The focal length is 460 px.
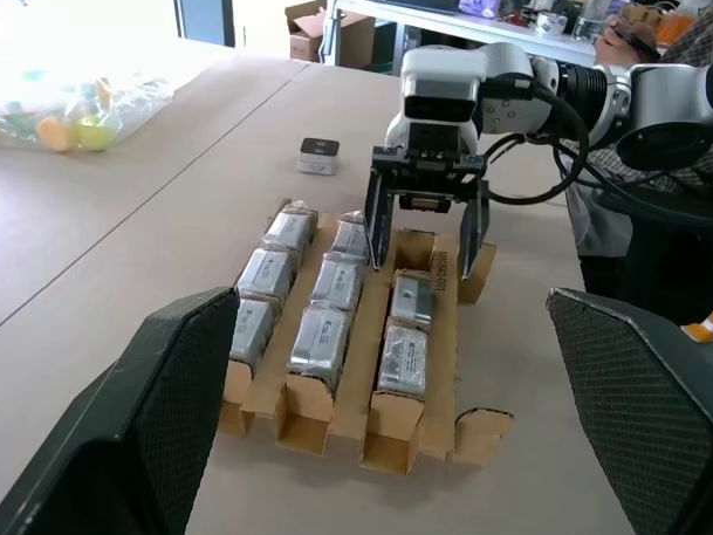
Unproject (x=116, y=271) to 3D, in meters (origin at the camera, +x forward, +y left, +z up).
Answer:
(0.326, 0.170, -0.003)

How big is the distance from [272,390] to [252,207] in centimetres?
21.7

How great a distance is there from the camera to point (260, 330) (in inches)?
9.98

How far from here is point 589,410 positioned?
3.35 inches

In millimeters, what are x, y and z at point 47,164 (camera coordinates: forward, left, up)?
(430, 291, 97)

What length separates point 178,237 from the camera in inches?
14.41

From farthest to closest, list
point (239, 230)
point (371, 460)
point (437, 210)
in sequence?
point (239, 230), point (437, 210), point (371, 460)

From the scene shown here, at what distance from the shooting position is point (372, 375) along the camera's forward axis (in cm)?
24.4

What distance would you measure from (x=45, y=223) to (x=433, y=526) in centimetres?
35.2

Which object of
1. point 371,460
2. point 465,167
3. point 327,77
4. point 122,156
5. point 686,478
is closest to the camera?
point 686,478

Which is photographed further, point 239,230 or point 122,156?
point 122,156

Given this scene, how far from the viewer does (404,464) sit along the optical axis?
23.7cm

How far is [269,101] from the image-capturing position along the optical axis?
0.609 metres

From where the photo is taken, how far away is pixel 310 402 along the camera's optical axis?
240 mm

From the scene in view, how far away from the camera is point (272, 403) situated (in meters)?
0.230

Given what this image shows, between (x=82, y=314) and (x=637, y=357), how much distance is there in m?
0.309

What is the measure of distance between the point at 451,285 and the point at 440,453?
0.114 m

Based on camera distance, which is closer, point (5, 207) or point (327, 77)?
point (5, 207)

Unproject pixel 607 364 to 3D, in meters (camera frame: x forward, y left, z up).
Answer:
(0.079, -0.043, -0.017)

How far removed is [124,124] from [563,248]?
0.440 meters

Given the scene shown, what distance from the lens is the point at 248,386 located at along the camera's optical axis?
240 mm

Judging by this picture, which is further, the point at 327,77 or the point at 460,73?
the point at 327,77

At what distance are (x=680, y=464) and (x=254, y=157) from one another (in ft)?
1.543
